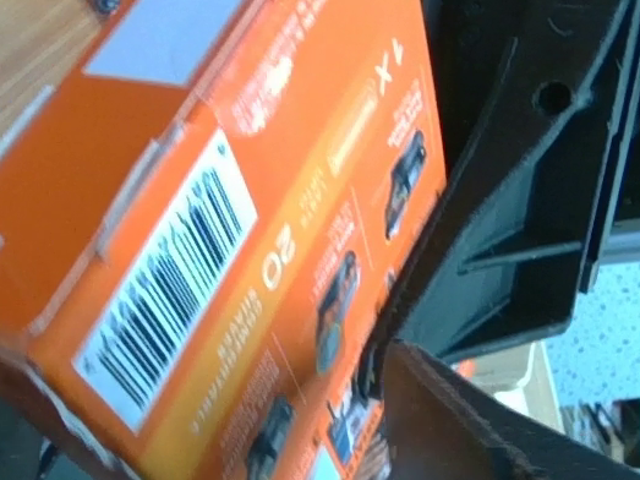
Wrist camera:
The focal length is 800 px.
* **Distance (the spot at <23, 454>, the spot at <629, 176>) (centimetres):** 27.1
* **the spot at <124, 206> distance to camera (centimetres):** 8.6
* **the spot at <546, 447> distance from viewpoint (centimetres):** 9.7
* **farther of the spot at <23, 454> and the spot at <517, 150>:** spot at <517, 150>
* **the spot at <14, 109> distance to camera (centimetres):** 38.2
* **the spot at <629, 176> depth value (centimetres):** 32.8
